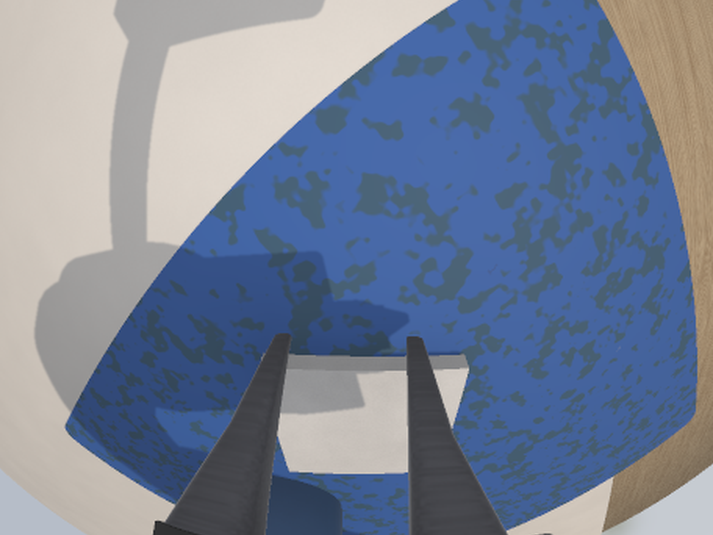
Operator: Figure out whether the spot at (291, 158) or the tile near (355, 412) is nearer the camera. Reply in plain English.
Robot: Of the tile near (355, 412) and the spot at (291, 158), the camera is closer to the spot at (291, 158).
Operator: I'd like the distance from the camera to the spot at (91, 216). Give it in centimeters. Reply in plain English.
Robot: In this image, the depth of the spot at (91, 216) is roughly 10.1 cm.
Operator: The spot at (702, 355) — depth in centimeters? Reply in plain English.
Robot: From the lens, the spot at (702, 355) is about 106.9 cm away.
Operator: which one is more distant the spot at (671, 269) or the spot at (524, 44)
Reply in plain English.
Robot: Of the spot at (671, 269) and the spot at (524, 44), the one farther from the camera is the spot at (671, 269).
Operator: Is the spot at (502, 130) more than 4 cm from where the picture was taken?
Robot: Yes.
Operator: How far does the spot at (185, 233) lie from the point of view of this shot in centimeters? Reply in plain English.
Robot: The camera is separated from the spot at (185, 233) by 10.4 cm.
